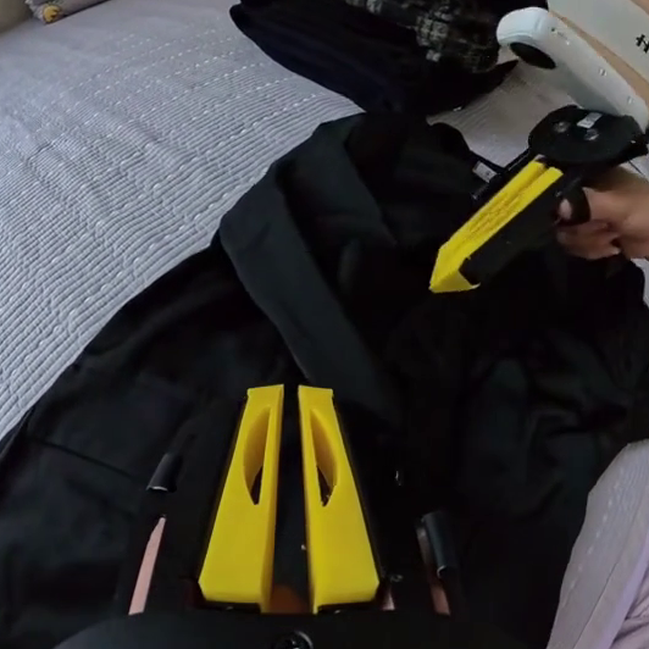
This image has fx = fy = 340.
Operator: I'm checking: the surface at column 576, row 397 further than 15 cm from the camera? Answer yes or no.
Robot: Yes
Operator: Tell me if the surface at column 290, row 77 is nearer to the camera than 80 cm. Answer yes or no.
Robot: Yes
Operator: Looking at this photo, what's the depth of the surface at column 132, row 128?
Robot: 39.3 cm
